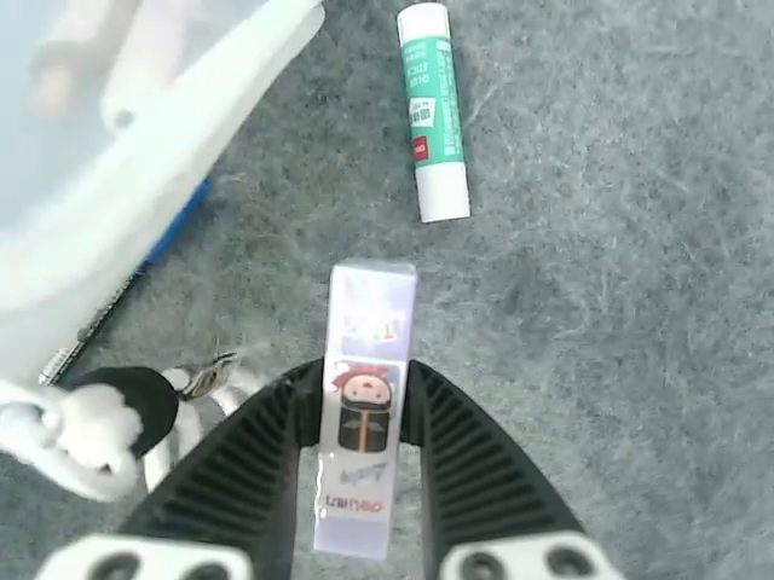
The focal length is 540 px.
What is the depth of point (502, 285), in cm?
23.5
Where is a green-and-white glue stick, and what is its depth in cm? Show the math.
Pixel: (432, 114)
Edges: (408, 115), (458, 109)
Apparent size = √((458 − 408)² + (115 − 109)²) = 50 px
Real size ≈ 2.0 cm
Distance = focal length × real size / apparent size = 540 × 2.0 / 50 = 21.6 cm
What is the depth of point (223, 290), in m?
0.228
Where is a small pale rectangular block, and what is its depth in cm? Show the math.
Pixel: (373, 302)
Edges: (322, 405), (400, 412)
Apparent size = √((400 − 322)² + (412 − 405)²) = 78 px
Real size ≈ 1.7 cm
Distance = focal length × real size / apparent size = 540 × 1.7 / 78 = 11.8 cm
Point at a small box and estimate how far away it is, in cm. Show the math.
Pixel: (370, 352)
Edges: (322, 405), (400, 412)
Apparent size = √((400 − 322)² + (412 − 405)²) = 78 px
Real size ≈ 1.7 cm
Distance = focal length × real size / apparent size = 540 × 1.7 / 78 = 11.8 cm
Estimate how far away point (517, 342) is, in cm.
23.8
